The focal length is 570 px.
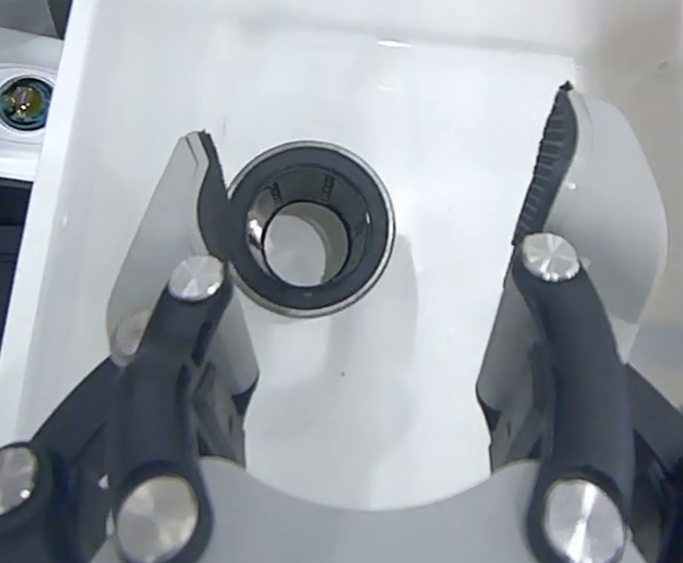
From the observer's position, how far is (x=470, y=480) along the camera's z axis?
0.797 ft

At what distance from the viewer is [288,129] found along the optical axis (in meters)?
0.238

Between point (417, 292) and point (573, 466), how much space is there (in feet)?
0.571

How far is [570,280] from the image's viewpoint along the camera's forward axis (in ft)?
0.279

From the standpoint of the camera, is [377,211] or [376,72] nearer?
[377,211]

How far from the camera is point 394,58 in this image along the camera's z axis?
24.1 centimetres

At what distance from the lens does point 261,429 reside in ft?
0.780

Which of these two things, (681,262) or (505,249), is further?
(505,249)

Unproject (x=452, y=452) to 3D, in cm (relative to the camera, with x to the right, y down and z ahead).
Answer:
(4.3, 6.6, 24.3)

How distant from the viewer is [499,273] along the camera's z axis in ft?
0.797

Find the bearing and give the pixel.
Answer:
[311, 234]

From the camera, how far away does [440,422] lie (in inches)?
9.54

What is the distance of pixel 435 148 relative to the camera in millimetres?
241

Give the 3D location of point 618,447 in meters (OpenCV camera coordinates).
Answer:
(0.032, 0.019, 0.069)

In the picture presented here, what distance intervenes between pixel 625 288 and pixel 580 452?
0.038 meters

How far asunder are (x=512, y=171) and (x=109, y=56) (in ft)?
0.552

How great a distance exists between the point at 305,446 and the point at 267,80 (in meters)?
0.148

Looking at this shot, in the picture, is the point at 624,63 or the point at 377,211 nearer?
the point at 377,211
